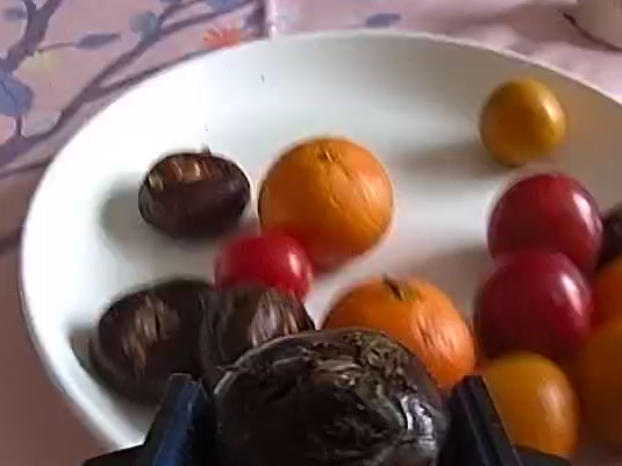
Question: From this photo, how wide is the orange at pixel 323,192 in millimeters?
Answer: About 44 millimetres.

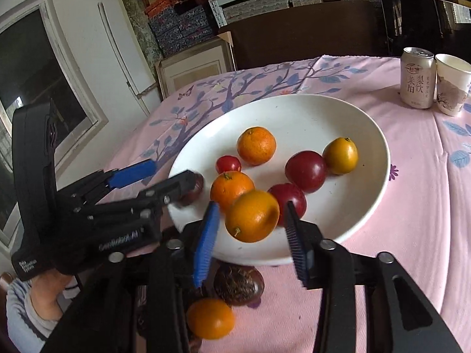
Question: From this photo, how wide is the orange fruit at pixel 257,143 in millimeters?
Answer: About 44 millimetres.

